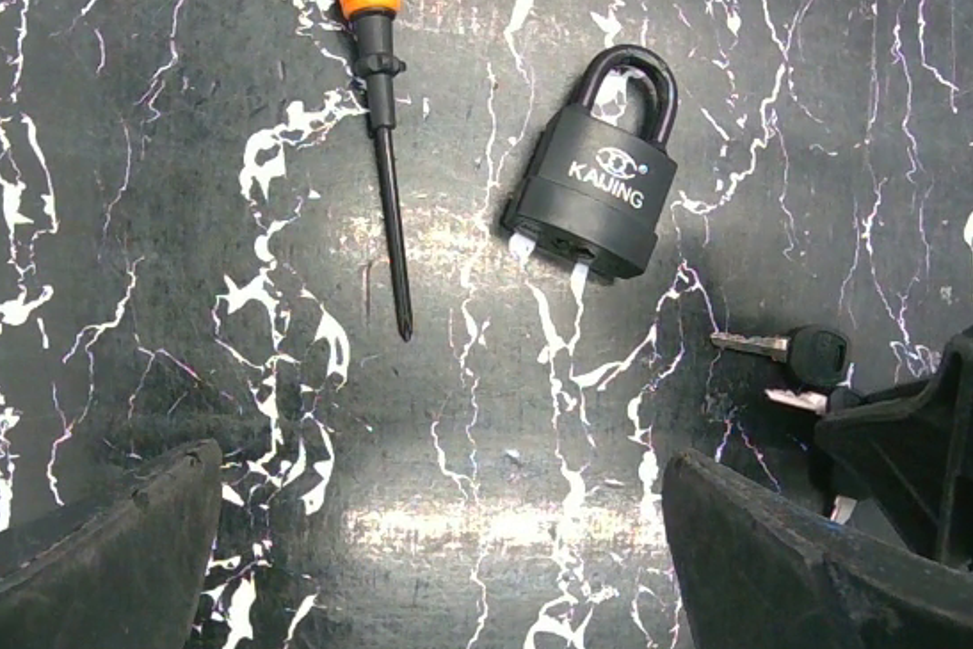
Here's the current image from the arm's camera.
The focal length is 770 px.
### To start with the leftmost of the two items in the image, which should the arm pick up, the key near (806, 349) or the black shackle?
the black shackle

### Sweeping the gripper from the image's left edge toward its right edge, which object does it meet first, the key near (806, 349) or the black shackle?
the black shackle

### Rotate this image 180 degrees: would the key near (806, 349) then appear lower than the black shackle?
no

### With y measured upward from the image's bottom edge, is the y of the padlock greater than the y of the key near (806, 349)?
yes

